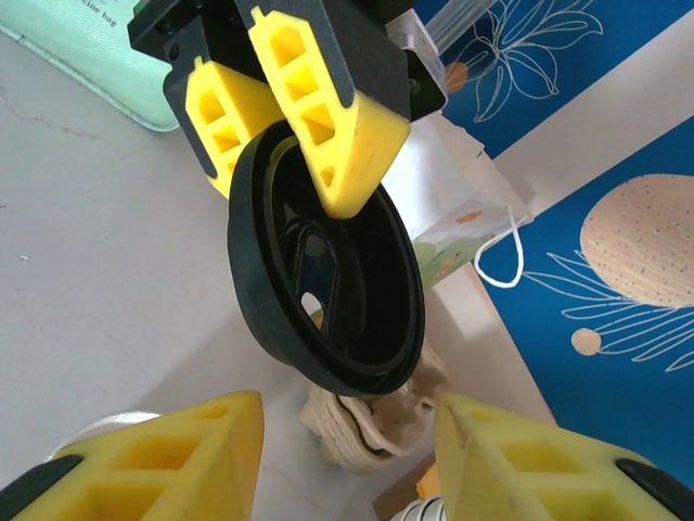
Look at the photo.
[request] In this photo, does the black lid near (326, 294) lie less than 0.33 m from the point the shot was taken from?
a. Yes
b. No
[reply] a
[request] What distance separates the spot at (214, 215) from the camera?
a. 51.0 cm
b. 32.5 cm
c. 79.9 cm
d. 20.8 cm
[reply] a
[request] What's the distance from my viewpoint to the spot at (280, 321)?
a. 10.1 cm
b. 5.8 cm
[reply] a
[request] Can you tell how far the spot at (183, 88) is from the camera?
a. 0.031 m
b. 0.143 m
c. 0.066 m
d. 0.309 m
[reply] b
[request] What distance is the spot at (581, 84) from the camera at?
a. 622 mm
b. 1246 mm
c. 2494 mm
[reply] a
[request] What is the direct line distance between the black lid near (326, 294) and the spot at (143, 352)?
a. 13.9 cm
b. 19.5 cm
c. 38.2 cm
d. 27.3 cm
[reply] d
